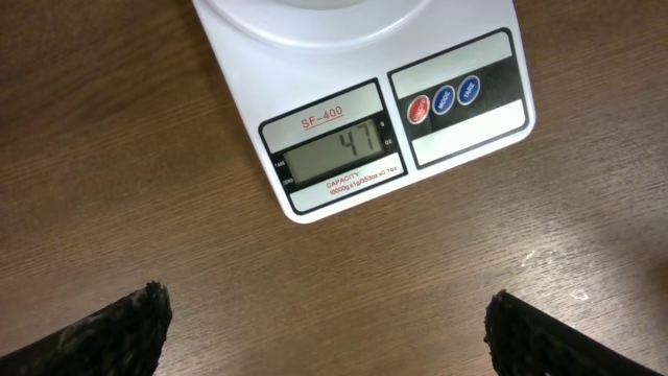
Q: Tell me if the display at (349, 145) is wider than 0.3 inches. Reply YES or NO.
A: YES.
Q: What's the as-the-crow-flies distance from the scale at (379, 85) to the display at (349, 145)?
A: 1.4 inches.
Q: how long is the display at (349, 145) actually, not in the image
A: 2.0 inches.
